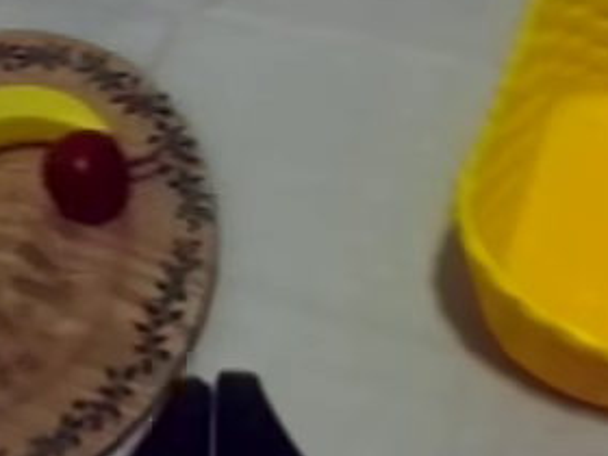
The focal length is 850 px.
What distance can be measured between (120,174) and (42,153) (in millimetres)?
72

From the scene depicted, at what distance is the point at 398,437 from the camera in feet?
1.341

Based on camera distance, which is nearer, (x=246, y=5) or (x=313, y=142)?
(x=313, y=142)

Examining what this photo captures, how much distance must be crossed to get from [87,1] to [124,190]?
162mm

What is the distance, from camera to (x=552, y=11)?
0.420m

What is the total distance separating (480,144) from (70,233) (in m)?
0.235

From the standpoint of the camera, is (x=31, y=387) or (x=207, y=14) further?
(x=207, y=14)

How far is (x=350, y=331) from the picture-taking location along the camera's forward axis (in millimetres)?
434

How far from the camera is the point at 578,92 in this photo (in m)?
0.481

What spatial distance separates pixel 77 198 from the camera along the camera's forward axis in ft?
1.458

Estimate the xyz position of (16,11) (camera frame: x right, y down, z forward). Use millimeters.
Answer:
(-195, -147, 539)

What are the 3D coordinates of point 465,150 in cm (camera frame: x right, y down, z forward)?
(9.3, -4.4, 47.9)

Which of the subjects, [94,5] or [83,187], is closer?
[83,187]

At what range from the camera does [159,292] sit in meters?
0.437

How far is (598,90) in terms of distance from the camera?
1.582 feet

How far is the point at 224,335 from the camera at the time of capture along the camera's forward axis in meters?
0.435

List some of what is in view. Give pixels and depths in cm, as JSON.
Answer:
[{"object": "wooden board", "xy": [59, 320], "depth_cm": 43.9}]

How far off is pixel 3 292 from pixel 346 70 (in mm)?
240
